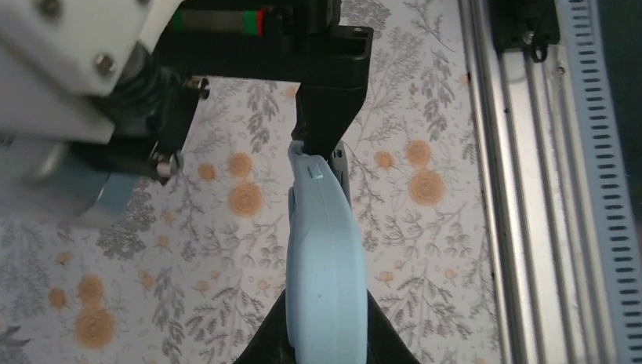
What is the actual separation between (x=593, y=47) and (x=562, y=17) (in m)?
0.049

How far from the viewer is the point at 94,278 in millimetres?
381

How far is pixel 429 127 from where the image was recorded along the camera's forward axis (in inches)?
15.26

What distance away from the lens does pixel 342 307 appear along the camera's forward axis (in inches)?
2.44

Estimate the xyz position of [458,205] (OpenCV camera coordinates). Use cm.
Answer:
(15.2, 2.6, 37.5)

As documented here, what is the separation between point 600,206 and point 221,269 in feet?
1.374

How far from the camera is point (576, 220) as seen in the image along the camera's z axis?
36.4cm

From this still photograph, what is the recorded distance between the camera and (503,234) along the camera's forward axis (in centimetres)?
37.0

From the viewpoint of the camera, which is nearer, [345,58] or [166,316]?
[345,58]

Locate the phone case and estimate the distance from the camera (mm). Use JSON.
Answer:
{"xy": [327, 270], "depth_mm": 64}

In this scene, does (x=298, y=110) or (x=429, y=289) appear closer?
(x=298, y=110)

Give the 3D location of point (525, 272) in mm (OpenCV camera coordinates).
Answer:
(220, 97, 363)

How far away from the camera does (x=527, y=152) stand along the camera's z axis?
0.376 meters

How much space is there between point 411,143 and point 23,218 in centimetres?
46.2

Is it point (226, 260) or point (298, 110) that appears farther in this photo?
point (226, 260)

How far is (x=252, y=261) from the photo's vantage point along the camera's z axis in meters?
0.376

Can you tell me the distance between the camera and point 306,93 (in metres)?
0.112

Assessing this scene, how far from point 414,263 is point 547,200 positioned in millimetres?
162
